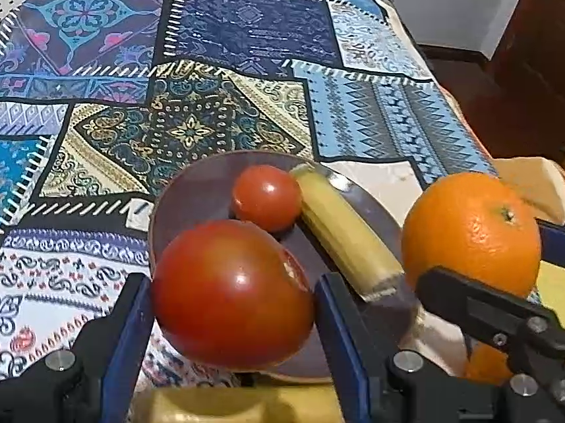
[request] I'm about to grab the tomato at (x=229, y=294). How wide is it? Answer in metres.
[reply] 0.043 meters or so.
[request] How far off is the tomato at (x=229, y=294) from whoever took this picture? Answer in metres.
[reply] Its depth is about 0.099 meters.
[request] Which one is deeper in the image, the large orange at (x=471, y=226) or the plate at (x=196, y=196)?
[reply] Probably the plate.
